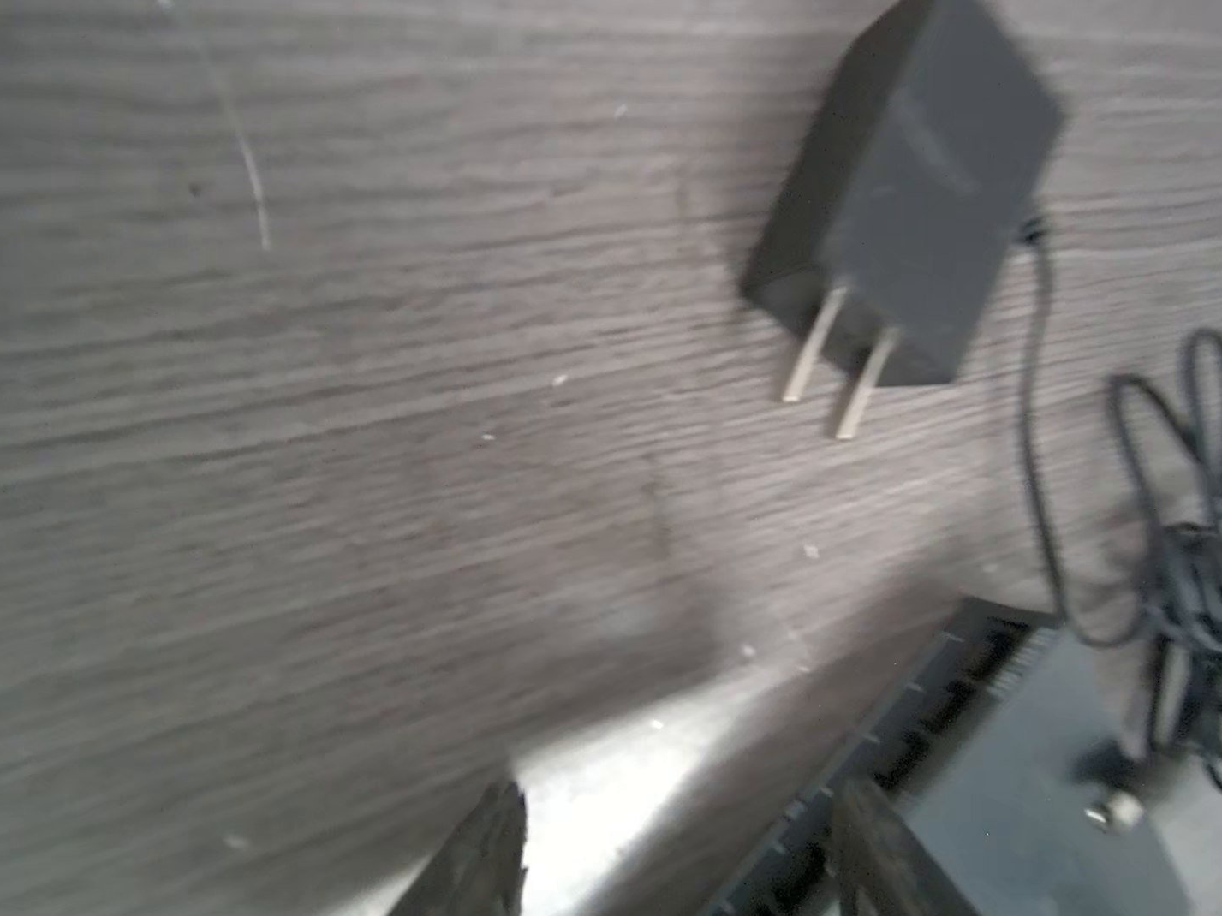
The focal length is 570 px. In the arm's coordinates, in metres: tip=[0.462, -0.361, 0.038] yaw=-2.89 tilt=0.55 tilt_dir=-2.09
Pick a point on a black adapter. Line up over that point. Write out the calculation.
Black adapter: pixel (903, 208)
Spot straight below the gripper: (634, 773)
Error right in the picture: about 0.033 m
Error up in the picture: about 0.092 m
Picture right, in the arm's axes = (cos(yaw), sin(yaw)) = (cos(-2.89), sin(-2.89)) = (-0.969, -0.249)
Picture up, in the arm's axes = (-sin(yaw), cos(yaw)) = (0.249, -0.969)
Move = error right * picture right + error up * picture up = 0.033 * (-0.969, -0.249) + 0.092 * (0.249, -0.969) = (-0.009, -0.097) m
Target = tip + move = (0.462, -0.361) + (-0.009, -0.097) = (0.453, -0.458) m
Length of the move = sqrt((-0.009)^2 + (-0.097)^2) = 0.097 m
Lined up before the move (within 0.02 m)? 0.097 >= 0.02, so no
